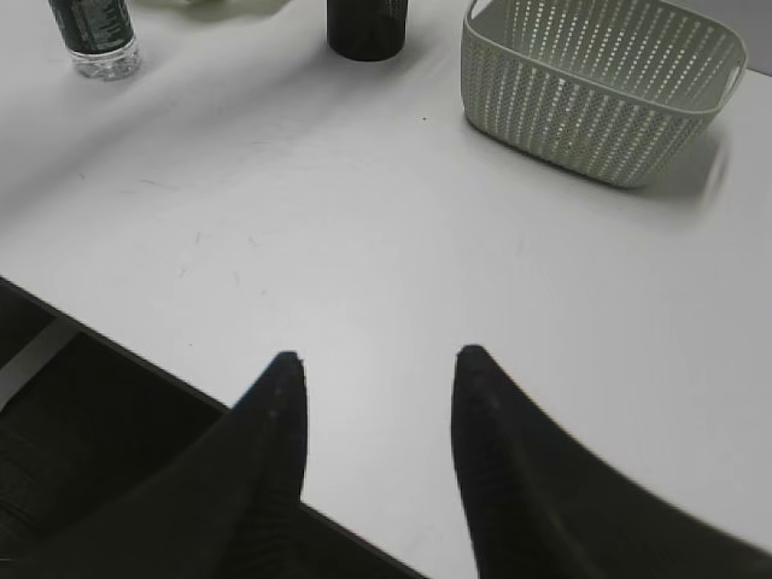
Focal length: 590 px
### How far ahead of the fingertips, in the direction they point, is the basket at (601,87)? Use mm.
328

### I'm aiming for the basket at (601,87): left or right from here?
right

